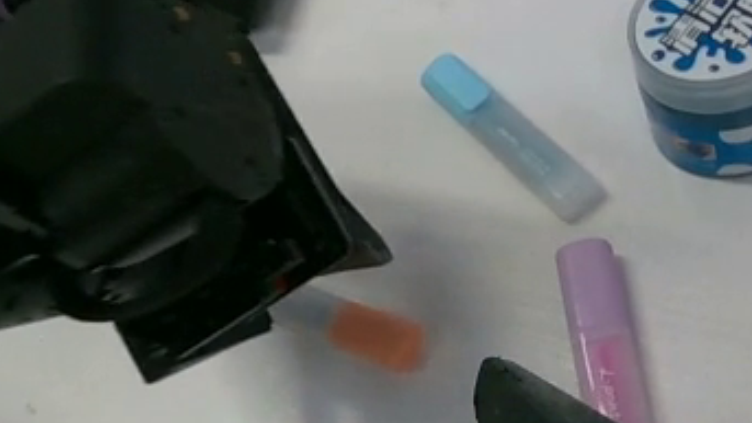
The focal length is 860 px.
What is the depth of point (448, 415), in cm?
38.4
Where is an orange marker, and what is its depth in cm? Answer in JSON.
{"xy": [376, 336], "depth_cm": 40.1}
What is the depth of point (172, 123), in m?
0.197
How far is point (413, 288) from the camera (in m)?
0.419
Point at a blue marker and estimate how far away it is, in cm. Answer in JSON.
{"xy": [500, 128], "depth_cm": 41.5}
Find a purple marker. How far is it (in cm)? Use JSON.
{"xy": [588, 266], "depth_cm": 36.1}
